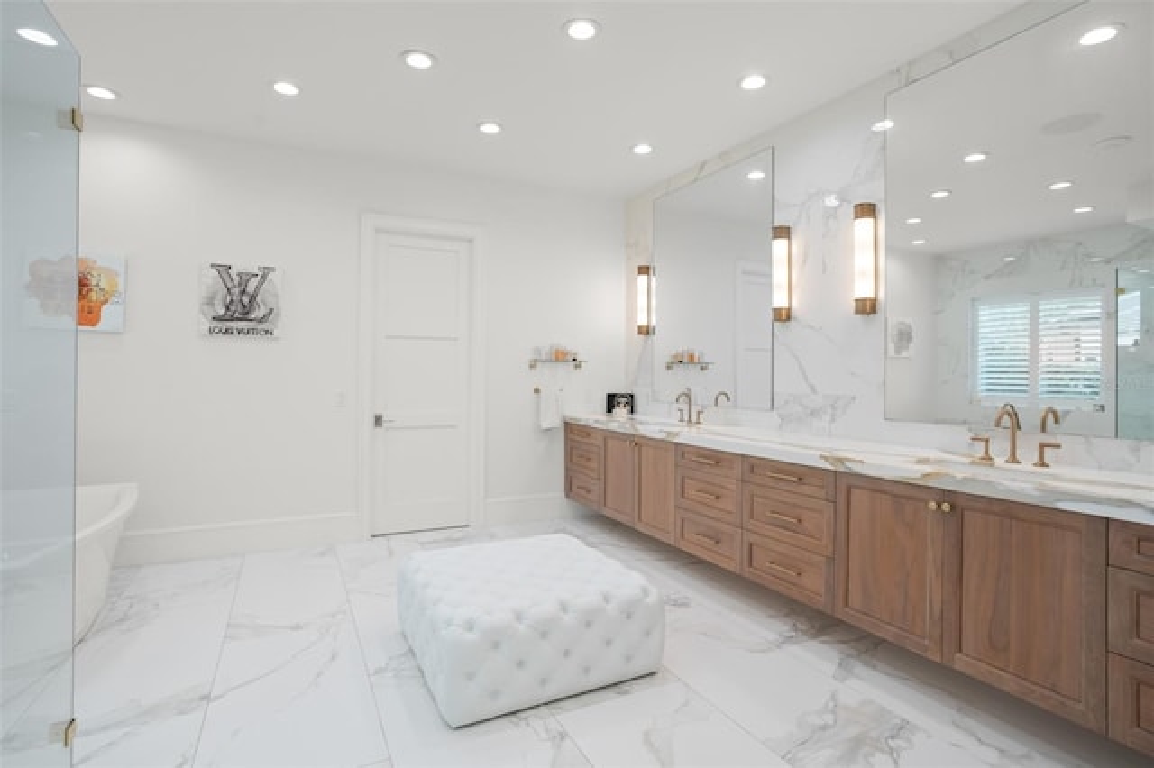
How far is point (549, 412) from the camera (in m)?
4.941
